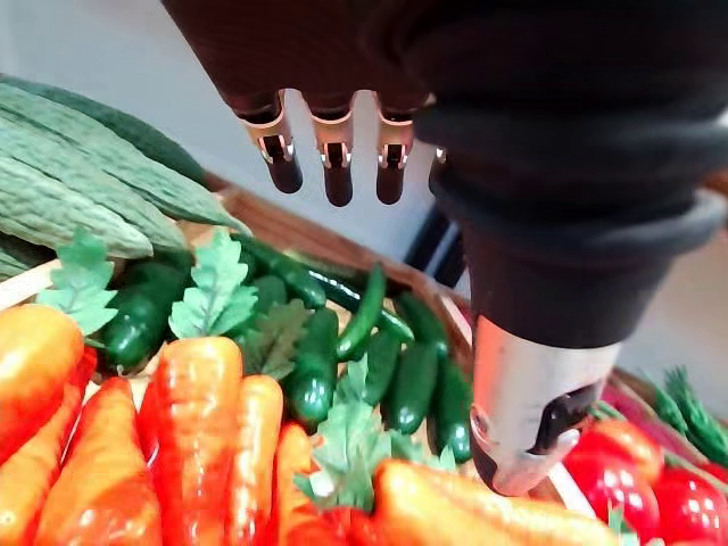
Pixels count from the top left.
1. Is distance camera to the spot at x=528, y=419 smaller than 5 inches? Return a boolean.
True
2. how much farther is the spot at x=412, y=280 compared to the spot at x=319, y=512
16.0 inches
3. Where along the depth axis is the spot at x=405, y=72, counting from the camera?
2.6 inches
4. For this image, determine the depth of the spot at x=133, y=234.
8.8 inches
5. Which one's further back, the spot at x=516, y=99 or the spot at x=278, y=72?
The spot at x=278, y=72
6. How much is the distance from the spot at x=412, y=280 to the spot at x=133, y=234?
14.7 inches
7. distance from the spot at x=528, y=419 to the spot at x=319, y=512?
3.2 inches
